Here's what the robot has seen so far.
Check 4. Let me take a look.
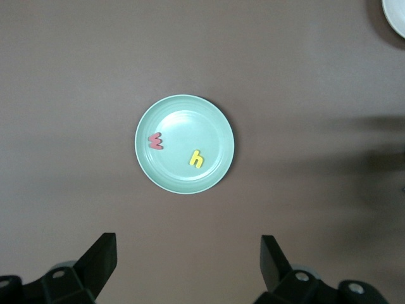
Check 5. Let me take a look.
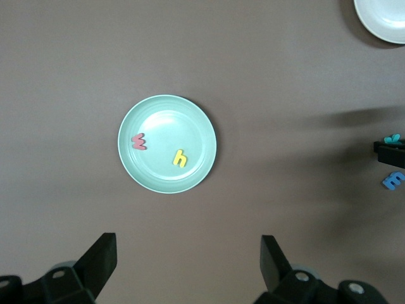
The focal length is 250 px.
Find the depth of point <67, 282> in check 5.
104 millimetres

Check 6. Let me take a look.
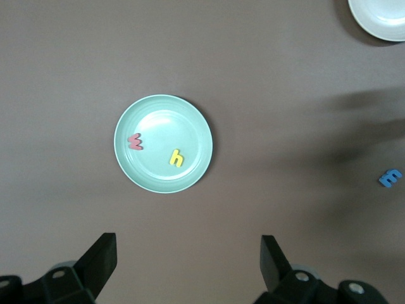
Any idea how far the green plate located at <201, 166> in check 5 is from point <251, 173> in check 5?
105 millimetres

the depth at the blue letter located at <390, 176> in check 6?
493 millimetres

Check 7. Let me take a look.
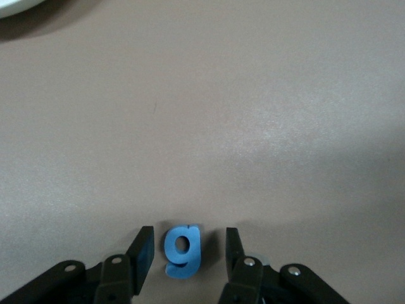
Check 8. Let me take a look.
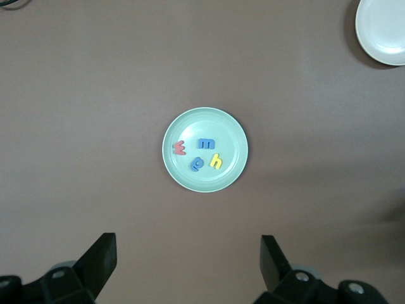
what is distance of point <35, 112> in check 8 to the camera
605 millimetres

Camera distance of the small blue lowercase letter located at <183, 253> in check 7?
162 millimetres

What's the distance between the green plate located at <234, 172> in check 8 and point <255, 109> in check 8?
156 millimetres

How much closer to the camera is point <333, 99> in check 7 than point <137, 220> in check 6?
368 millimetres

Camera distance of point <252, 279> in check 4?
559 millimetres

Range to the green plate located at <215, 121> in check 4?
487 millimetres

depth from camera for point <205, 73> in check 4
482 millimetres

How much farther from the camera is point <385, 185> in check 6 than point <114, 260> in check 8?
348 millimetres

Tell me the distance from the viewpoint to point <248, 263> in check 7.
115 millimetres

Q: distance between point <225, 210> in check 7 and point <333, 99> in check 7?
118 millimetres

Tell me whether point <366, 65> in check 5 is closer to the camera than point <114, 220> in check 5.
yes

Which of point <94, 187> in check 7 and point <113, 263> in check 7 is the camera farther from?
point <94, 187> in check 7

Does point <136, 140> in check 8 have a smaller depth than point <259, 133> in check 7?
no

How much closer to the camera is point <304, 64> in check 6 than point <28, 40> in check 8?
118 millimetres

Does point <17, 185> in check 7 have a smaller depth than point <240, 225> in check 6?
yes

